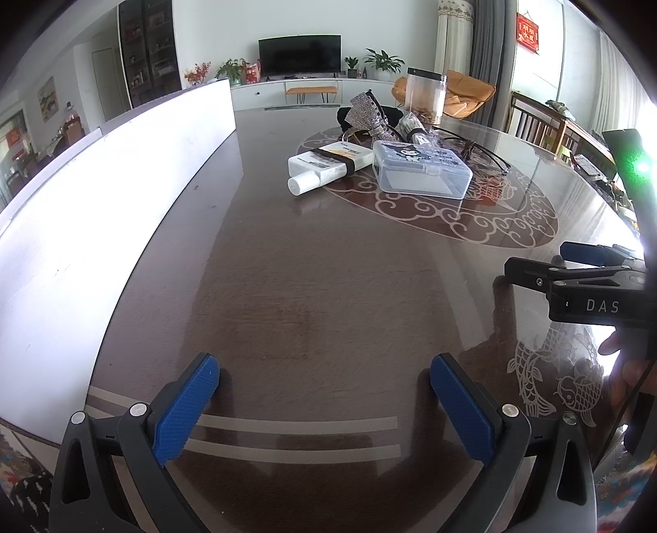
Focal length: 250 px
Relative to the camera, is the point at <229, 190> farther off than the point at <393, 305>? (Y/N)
Y
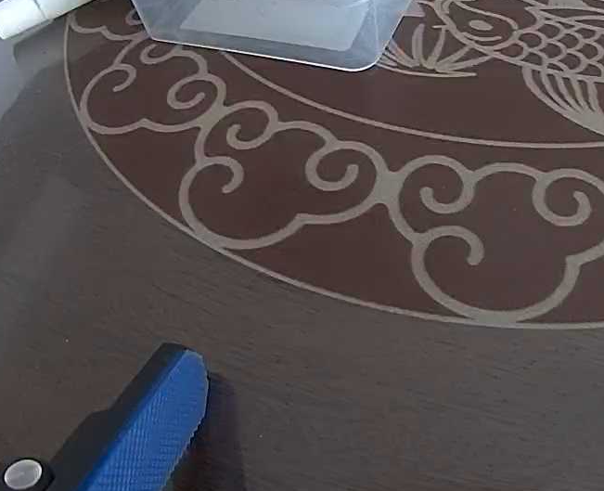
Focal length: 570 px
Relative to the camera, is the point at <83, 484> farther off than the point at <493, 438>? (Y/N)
N
